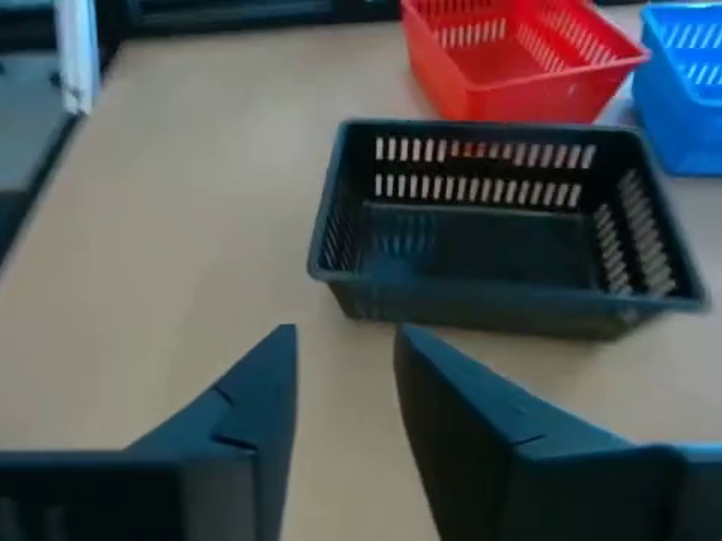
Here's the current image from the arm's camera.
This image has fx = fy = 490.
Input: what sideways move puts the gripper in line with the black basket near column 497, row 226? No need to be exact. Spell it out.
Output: Right ten centimetres.
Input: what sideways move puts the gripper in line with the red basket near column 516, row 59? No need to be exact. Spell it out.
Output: Right sixteen centimetres.
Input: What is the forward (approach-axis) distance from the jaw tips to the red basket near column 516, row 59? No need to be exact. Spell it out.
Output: Thirty-five centimetres.
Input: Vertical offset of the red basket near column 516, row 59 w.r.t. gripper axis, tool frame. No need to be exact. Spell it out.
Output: Up eight centimetres.
